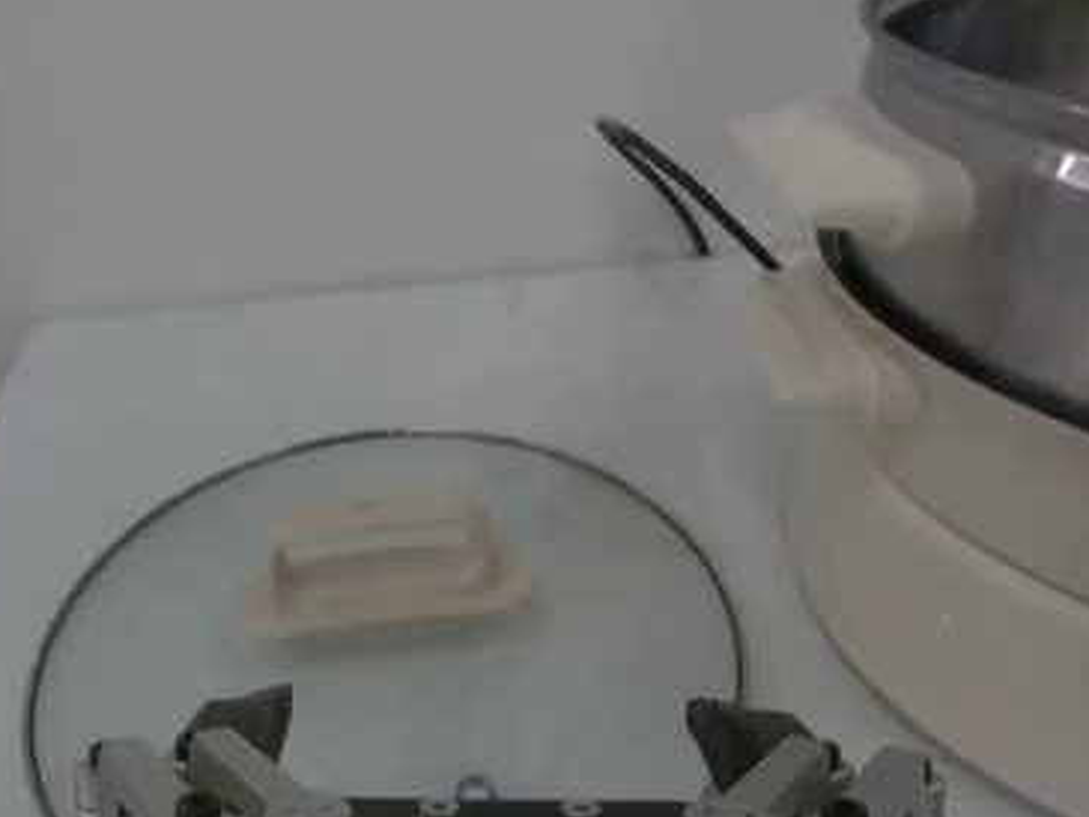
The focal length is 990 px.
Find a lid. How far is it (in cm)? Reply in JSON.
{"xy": [431, 576], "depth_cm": 36.5}
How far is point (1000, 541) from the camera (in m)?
0.283
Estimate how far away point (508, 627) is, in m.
0.389
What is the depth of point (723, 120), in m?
0.595
